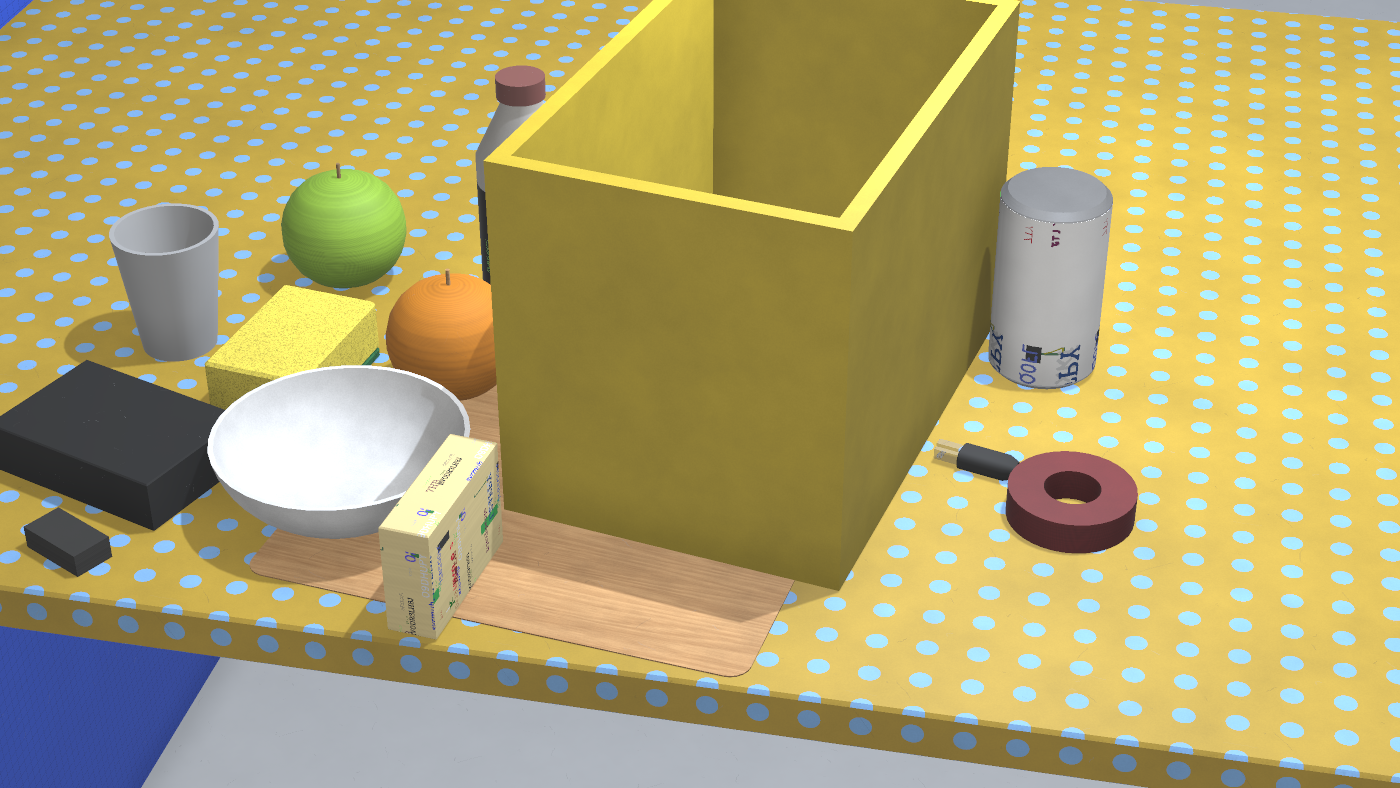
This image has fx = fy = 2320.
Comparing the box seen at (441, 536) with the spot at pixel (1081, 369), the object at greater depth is the spot at pixel (1081, 369).
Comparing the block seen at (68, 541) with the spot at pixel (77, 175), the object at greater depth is the spot at pixel (77, 175).
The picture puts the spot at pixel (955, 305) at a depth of 4.5 ft.
